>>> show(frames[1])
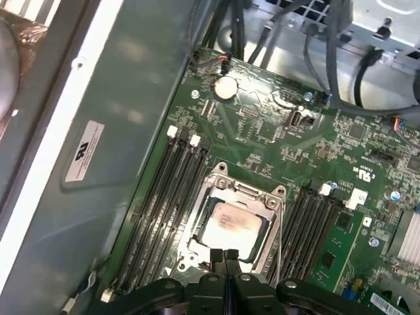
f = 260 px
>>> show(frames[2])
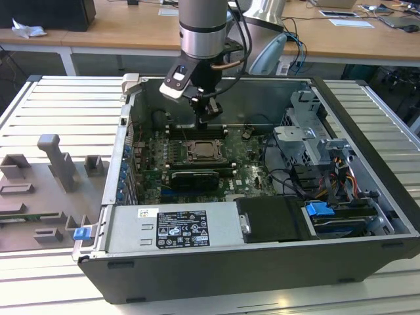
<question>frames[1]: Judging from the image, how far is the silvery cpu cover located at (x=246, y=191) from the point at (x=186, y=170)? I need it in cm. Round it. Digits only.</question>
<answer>5</answer>
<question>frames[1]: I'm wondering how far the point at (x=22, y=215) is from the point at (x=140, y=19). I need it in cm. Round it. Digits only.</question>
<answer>9</answer>
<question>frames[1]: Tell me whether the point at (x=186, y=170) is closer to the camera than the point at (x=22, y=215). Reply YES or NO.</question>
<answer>NO</answer>
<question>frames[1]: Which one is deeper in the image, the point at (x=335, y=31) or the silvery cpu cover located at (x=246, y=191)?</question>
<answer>silvery cpu cover located at (x=246, y=191)</answer>
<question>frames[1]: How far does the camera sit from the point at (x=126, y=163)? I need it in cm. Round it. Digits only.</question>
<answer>19</answer>
